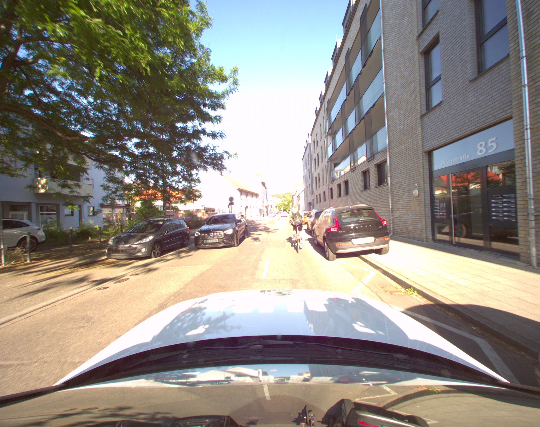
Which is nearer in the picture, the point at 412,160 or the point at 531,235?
the point at 531,235

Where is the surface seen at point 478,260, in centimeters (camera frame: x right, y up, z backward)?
(486, -113, -481)

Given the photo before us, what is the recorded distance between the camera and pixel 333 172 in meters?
20.9

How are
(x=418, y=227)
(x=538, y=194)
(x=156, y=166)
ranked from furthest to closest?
(x=156, y=166), (x=418, y=227), (x=538, y=194)

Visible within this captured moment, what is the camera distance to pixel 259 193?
60.3m

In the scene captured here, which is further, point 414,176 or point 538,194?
point 414,176

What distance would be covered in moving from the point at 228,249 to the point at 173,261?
7.50 feet

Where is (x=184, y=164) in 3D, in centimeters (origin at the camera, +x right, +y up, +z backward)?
(-424, 224, -963)

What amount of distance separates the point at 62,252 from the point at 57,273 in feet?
14.4

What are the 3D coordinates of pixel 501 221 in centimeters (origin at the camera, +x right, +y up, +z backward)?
(568, -22, -504)

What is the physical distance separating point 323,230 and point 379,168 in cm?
692

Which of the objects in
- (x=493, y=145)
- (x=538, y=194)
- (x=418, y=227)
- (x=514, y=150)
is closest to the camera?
(x=538, y=194)

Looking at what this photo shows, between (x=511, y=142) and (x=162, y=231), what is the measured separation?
436 inches

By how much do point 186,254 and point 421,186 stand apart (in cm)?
967

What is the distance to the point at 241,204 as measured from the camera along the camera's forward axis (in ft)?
148

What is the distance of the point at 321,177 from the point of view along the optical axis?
88.7 ft

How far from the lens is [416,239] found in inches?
315

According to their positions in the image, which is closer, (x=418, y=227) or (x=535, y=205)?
(x=535, y=205)

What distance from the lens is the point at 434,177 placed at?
747 cm

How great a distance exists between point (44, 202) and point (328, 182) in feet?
85.6

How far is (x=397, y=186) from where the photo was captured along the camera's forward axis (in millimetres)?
9225

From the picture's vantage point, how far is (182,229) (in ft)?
33.4

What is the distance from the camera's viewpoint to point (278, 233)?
1434cm
